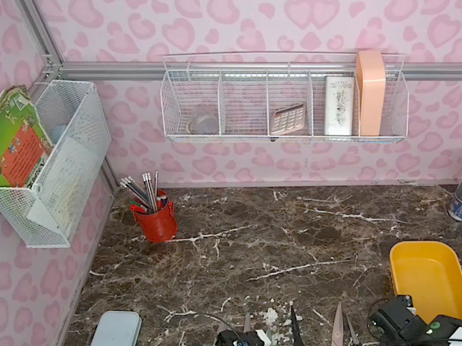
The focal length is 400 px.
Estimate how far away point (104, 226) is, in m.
1.18
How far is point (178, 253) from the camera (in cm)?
108.2
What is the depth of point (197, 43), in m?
0.94
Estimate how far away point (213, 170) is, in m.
1.24
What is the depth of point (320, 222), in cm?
113.9
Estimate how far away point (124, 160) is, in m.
1.20
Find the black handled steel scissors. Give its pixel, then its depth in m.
(249, 335), 0.655 m
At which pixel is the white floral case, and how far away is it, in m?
(339, 90), 0.939 m
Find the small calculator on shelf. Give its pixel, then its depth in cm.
(284, 119), 97.1 cm
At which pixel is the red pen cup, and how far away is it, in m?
(161, 226), 1.110 m
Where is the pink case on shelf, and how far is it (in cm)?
(371, 65), 83.5 cm
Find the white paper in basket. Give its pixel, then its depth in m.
(66, 169), 0.866 m
